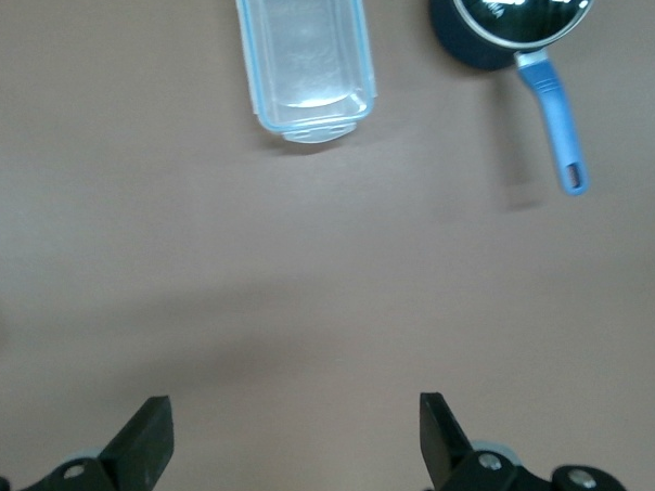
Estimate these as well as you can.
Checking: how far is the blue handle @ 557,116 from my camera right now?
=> 47.3 centimeters
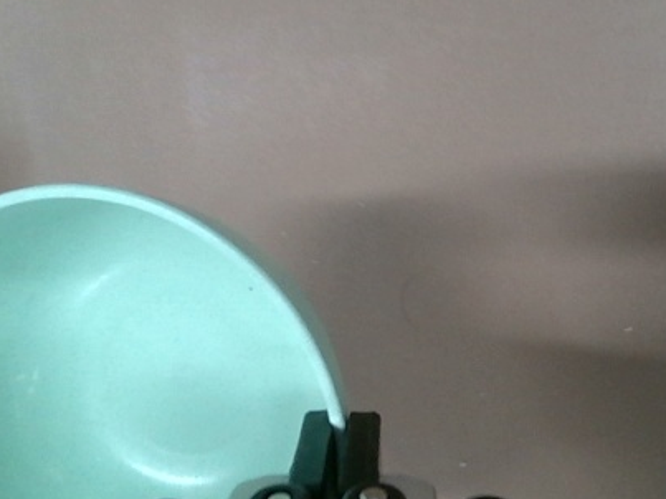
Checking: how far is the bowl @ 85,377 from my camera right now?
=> 20.5 centimeters
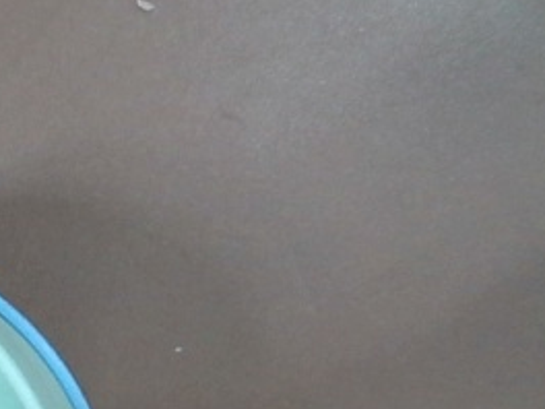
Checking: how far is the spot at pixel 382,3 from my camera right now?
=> 23.8 centimeters
